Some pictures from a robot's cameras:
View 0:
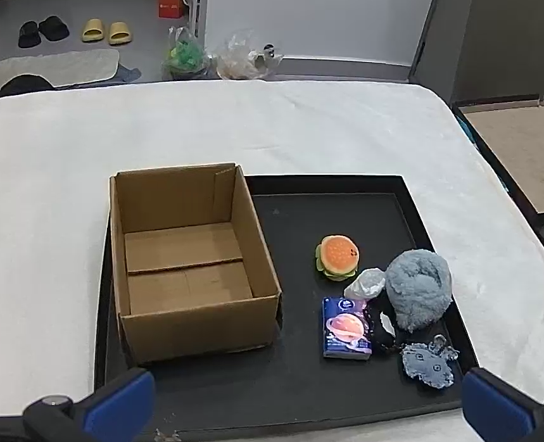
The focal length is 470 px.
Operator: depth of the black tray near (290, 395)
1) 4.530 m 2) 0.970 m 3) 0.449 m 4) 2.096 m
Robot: 3) 0.449 m
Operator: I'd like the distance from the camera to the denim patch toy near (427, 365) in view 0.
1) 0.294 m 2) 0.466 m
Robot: 2) 0.466 m
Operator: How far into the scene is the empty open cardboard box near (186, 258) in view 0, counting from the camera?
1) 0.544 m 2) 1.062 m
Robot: 1) 0.544 m
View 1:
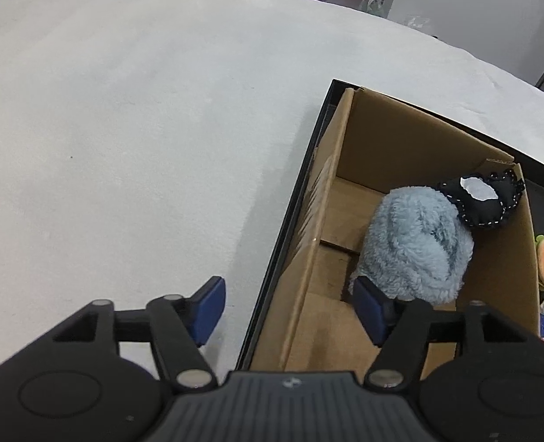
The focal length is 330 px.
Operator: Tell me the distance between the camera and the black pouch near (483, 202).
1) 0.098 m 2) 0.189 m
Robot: 2) 0.189 m
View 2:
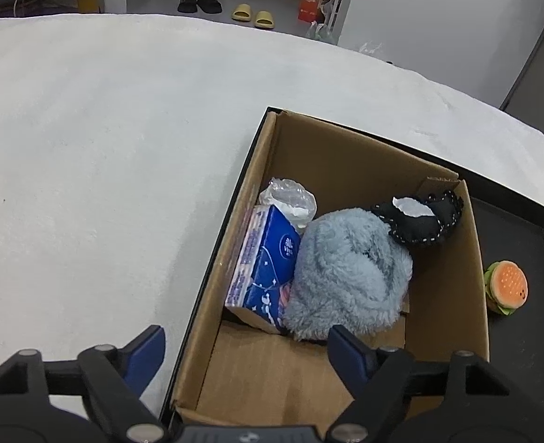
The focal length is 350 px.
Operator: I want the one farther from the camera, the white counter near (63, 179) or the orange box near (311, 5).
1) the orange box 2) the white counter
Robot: 1) the orange box
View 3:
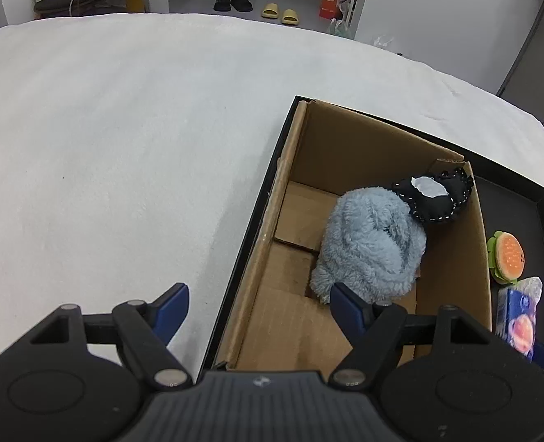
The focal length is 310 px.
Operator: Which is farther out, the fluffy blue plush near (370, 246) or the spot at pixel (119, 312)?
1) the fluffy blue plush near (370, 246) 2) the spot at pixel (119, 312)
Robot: 1) the fluffy blue plush near (370, 246)
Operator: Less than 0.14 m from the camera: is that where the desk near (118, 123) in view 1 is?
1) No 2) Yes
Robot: 1) No
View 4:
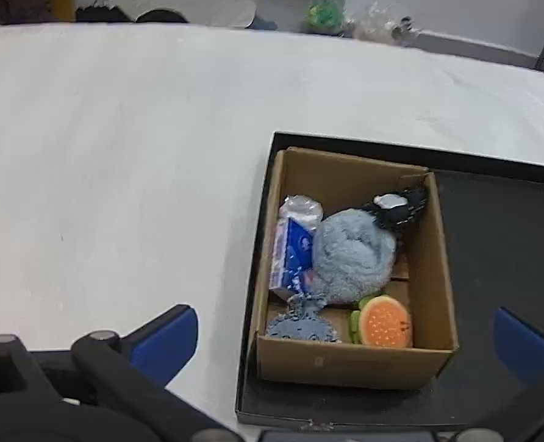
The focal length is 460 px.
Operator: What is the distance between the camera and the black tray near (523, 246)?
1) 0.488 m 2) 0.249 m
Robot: 1) 0.488 m
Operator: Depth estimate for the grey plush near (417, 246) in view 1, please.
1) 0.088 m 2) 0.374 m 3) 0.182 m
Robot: 3) 0.182 m
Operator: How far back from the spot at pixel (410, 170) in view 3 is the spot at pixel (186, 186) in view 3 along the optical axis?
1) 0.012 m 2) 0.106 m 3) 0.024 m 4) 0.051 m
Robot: 4) 0.051 m
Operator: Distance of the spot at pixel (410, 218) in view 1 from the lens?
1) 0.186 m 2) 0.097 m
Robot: 1) 0.186 m
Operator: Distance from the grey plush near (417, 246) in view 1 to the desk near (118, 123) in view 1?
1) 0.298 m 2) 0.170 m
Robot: 1) 0.298 m
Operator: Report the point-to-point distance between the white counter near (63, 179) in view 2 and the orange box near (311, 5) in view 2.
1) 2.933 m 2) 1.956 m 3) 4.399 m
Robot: 2) 1.956 m
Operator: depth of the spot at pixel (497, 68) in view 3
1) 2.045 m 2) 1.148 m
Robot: 2) 1.148 m
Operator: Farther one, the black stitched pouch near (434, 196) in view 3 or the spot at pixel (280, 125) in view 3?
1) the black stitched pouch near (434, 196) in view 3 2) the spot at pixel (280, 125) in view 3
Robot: 2) the spot at pixel (280, 125) in view 3
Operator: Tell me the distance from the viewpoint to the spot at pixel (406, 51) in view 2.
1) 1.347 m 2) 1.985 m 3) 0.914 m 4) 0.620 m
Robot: 1) 1.347 m
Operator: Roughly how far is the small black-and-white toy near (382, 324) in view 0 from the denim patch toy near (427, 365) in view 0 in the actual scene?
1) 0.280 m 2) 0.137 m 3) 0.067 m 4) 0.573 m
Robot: 3) 0.067 m
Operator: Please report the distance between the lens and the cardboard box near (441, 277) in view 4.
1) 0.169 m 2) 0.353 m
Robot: 2) 0.353 m
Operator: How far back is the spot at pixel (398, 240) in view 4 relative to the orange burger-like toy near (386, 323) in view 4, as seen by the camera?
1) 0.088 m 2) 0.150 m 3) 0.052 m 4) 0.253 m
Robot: 1) 0.088 m
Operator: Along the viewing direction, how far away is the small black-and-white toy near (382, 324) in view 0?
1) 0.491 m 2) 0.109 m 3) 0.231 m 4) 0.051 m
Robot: 1) 0.491 m
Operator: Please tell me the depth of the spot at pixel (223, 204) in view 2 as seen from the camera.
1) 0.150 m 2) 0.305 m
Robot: 2) 0.305 m
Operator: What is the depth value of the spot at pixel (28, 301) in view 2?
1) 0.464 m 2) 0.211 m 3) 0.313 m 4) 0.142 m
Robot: 2) 0.211 m
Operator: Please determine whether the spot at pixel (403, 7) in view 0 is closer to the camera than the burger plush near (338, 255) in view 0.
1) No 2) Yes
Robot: 1) No
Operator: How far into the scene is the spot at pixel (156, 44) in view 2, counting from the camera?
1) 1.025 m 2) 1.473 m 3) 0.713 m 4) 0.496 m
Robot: 4) 0.496 m
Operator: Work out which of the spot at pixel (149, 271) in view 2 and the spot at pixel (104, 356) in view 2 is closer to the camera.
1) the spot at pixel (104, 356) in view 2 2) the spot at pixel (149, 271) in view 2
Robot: 1) the spot at pixel (104, 356) in view 2
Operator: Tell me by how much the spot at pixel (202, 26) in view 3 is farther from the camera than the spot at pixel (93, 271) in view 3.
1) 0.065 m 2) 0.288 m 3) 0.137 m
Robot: 2) 0.288 m
